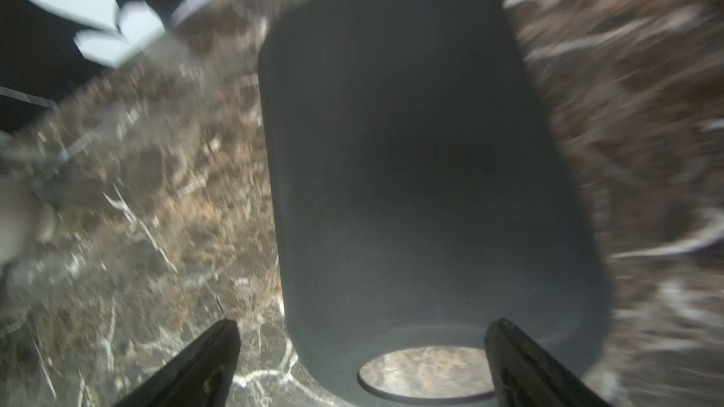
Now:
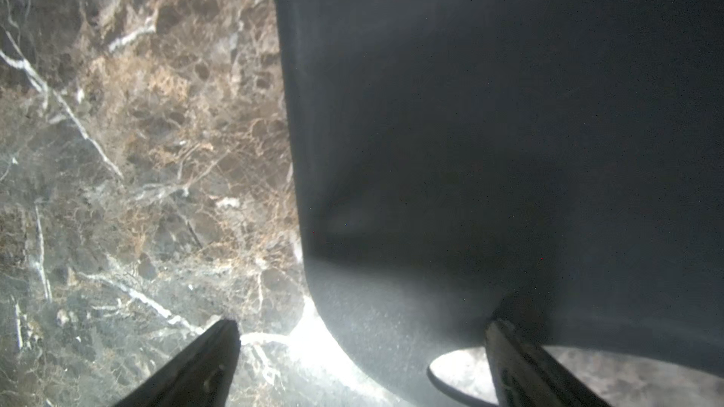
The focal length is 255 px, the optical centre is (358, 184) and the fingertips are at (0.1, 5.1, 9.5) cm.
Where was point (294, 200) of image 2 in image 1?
[279, 275]
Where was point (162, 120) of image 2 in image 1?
[204, 234]
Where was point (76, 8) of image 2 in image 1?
[160, 172]
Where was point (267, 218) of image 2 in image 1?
[264, 289]
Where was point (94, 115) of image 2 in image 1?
[163, 234]
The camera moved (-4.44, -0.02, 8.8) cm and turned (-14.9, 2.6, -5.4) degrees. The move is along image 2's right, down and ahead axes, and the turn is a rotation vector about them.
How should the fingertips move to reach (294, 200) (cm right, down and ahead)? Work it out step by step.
Match in image 1: (279, 275)
Lens distortion: small
With the camera's turn undone = (279, 275) rotated by (14.9, -2.6, 5.4) degrees = (266, 198)
Parallax in x = 266 - 294 = -28 px
Pixels from centre = 266 - 358 = -92 px
Depth = (focal length × move right - pixels from centre × move ahead) / parallax = (255 × (-4.44) - (-92) × 8.8) / (-28) = (-1132.2 - (-809.6)) / (-28) = -322.6 / (-28) = 11.5 cm
Right of the camera = (x - centre x) × depth / focal length = (294 - 358) × 11.5 / 255 = -2.9 cm
Down from the camera = (y - centre y) × depth / focal length = (200 - 184) × 11.5 / 255 = 0.7 cm
Offset = (right, down, depth) - fingertips = (-2.9, 0.7, 11.5) - (0.1, 5.1, 9.5) = (-3.0, -4.4, 2.0) cm
Would closing now pinch that exact spot? no
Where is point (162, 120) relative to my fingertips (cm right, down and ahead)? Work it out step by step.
Match in image 1: (204, 234)
Lens distortion: small, but non-square pixels can throw off triangulation
Depth by eye ≈ 13.4 cm
Right of the camera ≈ -10.4 cm
Down from the camera ≈ -3.1 cm
Offset = (right, down, depth) - fingertips = (-10.4, -3.1, 13.4) - (0.1, 5.1, 9.5) = (-10.5, -8.2, 3.9) cm
Would closing now pinch that exact spot? no
